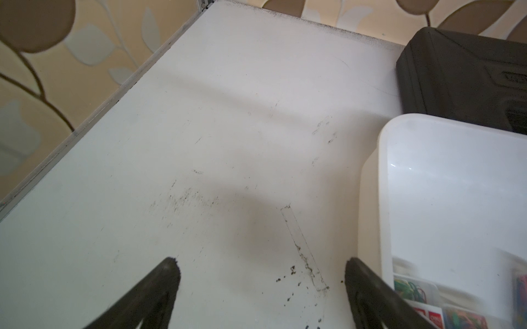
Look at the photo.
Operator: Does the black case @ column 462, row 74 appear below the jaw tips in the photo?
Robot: No
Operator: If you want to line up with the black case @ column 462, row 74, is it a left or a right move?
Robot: Right
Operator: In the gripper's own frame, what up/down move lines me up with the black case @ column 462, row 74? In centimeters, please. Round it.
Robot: Up: 8 centimeters
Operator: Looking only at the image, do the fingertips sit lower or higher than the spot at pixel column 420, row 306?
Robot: Higher
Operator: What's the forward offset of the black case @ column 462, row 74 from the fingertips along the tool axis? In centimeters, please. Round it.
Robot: Roughly 19 centimeters
